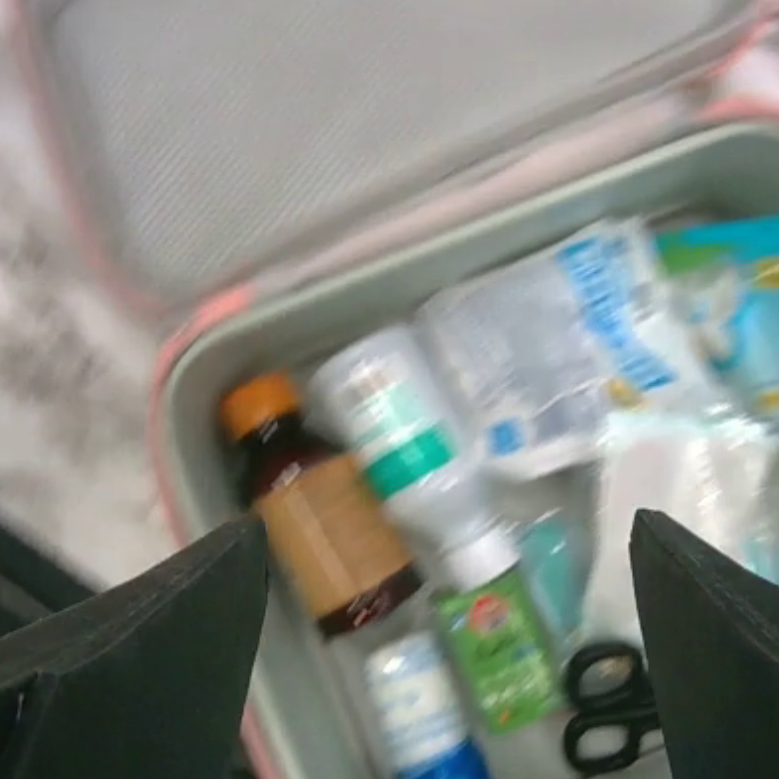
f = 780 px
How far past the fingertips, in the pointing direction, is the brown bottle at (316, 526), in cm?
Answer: Around 7.3 cm to go.
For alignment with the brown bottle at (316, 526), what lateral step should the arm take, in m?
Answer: 0.052 m to the left, roughly.
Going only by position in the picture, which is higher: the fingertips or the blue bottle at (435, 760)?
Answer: In the picture, the fingertips appear higher than the blue bottle at (435, 760).
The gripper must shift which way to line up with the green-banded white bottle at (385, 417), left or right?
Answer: Left, as far as I can tell.
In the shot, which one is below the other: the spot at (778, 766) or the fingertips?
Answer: In the shot, the spot at (778, 766) is below the fingertips.
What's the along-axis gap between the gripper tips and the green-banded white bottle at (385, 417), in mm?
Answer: 104 mm more.
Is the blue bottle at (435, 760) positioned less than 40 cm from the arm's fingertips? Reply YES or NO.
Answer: YES
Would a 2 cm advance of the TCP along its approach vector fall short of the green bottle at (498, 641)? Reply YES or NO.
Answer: YES
